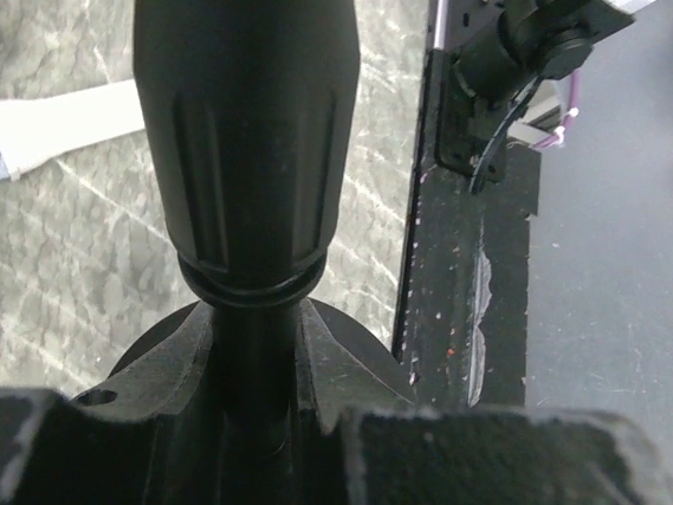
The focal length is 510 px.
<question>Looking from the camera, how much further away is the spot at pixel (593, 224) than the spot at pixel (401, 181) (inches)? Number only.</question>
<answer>3.0</answer>
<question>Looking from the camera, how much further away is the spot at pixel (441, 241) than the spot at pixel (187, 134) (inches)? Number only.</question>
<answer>14.7</answer>
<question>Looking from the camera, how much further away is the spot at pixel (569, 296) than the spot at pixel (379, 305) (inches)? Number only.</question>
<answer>3.1</answer>
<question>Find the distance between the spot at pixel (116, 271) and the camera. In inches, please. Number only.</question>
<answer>12.8</answer>
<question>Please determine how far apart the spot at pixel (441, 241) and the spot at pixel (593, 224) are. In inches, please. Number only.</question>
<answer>6.9</answer>
